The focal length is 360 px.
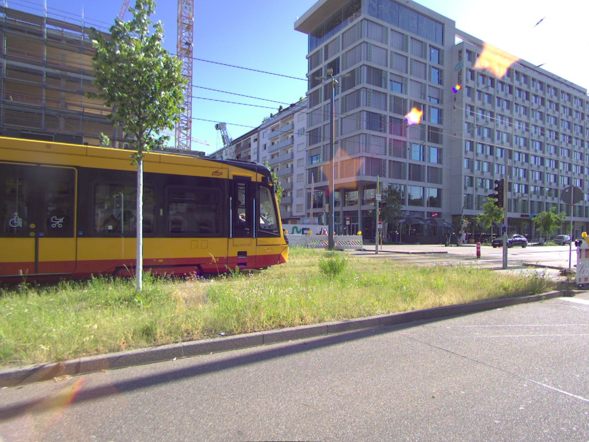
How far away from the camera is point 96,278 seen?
809cm

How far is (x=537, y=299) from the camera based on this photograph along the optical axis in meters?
7.87

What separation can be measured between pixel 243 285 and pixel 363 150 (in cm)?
4558

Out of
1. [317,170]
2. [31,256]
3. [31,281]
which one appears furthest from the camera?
[317,170]

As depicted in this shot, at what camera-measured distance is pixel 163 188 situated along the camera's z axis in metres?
9.35

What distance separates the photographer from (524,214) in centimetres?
6955

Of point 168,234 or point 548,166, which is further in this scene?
point 548,166

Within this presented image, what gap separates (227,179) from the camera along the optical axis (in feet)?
34.0

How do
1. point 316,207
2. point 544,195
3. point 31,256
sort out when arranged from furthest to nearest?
point 544,195, point 316,207, point 31,256

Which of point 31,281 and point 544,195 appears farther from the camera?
point 544,195

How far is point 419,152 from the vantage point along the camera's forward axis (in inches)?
2274

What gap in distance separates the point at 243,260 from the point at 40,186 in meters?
5.26

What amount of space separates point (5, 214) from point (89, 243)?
5.77 ft

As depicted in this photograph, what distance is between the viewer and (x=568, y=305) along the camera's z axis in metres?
7.45

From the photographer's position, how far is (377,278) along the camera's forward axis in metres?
9.03

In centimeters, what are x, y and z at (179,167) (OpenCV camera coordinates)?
(-305, -136, 950)

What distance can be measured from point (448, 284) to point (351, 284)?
2.08 m

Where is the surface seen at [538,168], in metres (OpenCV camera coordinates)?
(47.70, -9.93, 72.52)

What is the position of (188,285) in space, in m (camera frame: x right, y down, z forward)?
(-2.47, 1.44, 8.38)

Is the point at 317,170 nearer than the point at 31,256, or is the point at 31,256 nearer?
the point at 31,256

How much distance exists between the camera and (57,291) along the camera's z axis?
7438 mm

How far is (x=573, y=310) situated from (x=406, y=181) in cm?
5023

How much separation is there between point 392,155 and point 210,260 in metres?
48.0
